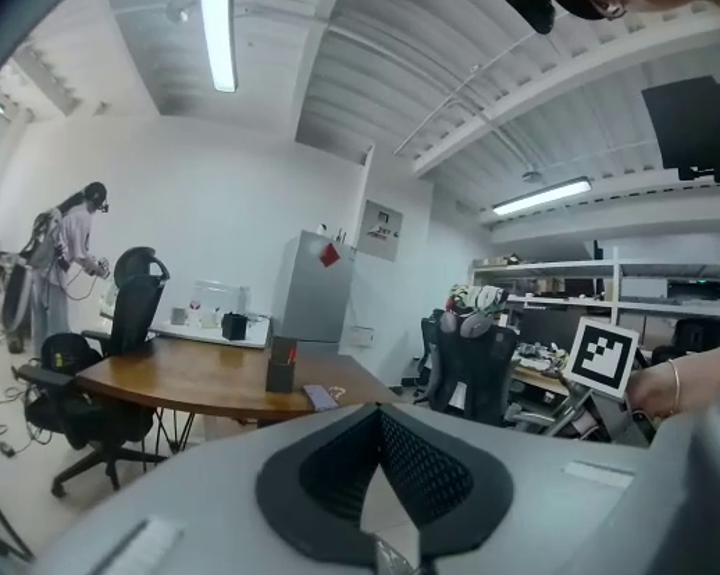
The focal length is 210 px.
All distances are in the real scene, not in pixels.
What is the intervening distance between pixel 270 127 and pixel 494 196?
319.1 centimetres

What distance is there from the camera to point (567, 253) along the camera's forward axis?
2716mm

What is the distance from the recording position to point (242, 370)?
2.239 feet

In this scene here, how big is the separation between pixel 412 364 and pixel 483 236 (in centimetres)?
257.7

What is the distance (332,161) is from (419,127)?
1.034 metres

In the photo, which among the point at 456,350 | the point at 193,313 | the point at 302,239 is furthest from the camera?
the point at 302,239

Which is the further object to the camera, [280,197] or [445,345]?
[280,197]

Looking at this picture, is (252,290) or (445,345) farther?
(252,290)

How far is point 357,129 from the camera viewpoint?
2.149 meters

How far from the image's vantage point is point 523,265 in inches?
91.88

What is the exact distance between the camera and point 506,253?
11.687ft

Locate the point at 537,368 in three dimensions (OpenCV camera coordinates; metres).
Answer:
(1.417, 0.639, 1.273)

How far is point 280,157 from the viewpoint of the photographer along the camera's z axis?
207.0 centimetres

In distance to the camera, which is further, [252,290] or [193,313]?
[252,290]

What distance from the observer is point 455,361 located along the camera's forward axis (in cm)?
117.3

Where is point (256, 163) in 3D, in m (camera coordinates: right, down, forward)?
(-1.104, -1.320, 1.974)

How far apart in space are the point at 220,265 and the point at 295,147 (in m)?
1.512

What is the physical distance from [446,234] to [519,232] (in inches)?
56.45

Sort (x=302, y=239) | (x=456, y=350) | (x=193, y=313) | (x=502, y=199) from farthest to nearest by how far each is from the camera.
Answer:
(x=502, y=199) > (x=302, y=239) > (x=456, y=350) > (x=193, y=313)

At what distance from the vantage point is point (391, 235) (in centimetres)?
237.9

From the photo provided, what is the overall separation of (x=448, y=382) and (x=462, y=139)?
222.6 cm

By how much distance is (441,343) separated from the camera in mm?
1276

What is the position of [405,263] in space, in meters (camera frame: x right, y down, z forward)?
(0.535, -0.296, 2.459)
